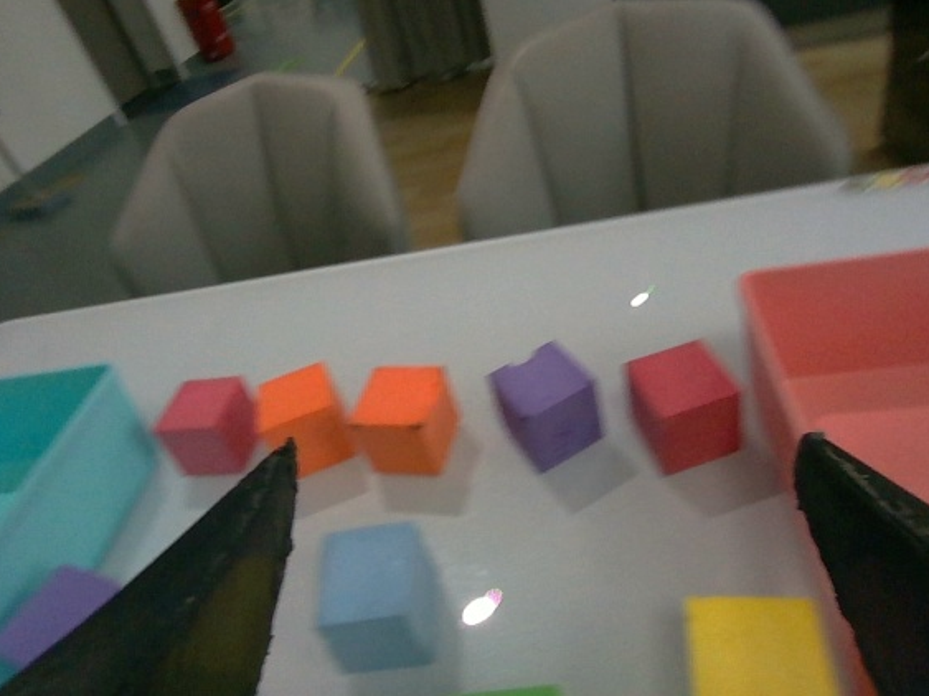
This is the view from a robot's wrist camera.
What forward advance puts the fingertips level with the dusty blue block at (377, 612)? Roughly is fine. 16 cm
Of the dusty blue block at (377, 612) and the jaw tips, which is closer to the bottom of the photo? the dusty blue block at (377, 612)
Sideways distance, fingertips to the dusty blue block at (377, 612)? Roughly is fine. left by 6 cm
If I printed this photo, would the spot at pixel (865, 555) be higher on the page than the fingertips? no
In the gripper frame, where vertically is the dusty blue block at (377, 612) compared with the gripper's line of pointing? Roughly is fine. down by 26 cm
